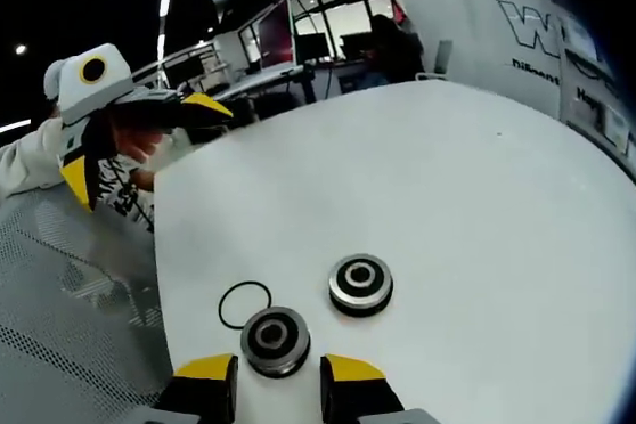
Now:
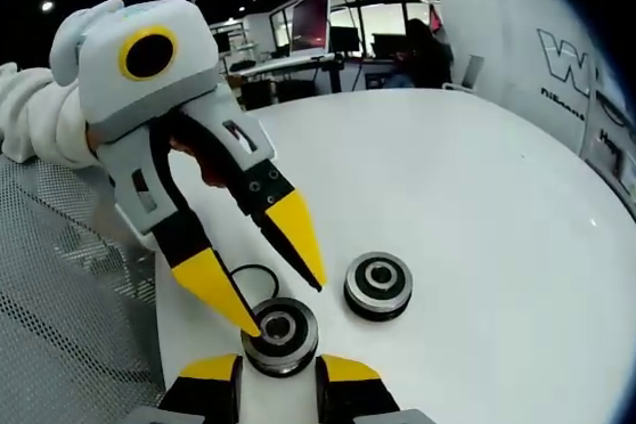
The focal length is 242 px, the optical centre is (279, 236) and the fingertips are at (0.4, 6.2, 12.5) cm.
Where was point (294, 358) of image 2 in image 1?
[288, 359]
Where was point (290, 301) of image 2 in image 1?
[280, 309]
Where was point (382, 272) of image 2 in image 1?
[361, 272]
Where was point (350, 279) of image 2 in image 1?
[332, 283]
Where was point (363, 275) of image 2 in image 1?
[343, 277]
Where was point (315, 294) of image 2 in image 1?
[301, 299]
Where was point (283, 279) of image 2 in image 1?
[272, 290]
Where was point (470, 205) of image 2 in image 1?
[446, 194]
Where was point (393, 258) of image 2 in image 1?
[371, 257]
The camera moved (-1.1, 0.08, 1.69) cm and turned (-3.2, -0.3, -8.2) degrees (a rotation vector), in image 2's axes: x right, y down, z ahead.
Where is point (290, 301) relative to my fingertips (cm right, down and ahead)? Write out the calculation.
Same point in image 1: (280, 309)
Lens distortion: small
Corrected for the turn = (280, 309) rotated by (3.2, 0.3, 8.2) degrees = (272, 294)
Disparity in x = 272 − 290 = -18 px
Pixels from centre = 272 − 279 = -7 px
Depth = (focal length × move right − pixels from centre × move ahead) ÷ disparity = (242 × (-1.1) − (-7) × 1.69) ÷ (-18) = (-266.2 − (-11.83)) ÷ (-18) = -254.37 ÷ (-18) = 14.1 cm
Right of the camera = (x − centre x) × depth ÷ focal length = (290 − 279) × 14.1 ÷ 242 = 0.6 cm
Down from the camera = (y − centre y) × depth ÷ focal length = (301 − 236) × 14.1 ÷ 242 = 3.8 cm
From the fingertips = (right, down, depth) − fingertips = (0.6, 3.8, 14.1) − (0.4, 6.2, 12.5) = (0.2, -2.4, 1.6) cm
Between the fingers? no
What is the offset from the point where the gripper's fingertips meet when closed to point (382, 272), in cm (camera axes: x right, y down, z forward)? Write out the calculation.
Same point in image 1: (361, 272)
Lens distortion: too large to triangulate
Depth by eye ≈ 13.4 cm
Right of the camera ≈ 6.1 cm
Down from the camera ≈ 2.2 cm
From the fingertips = (right, down, depth) − fingertips = (6.1, 2.2, 13.4) − (0.4, 6.2, 12.5) = (5.7, -4.0, 0.9) cm
Between the fingers? no
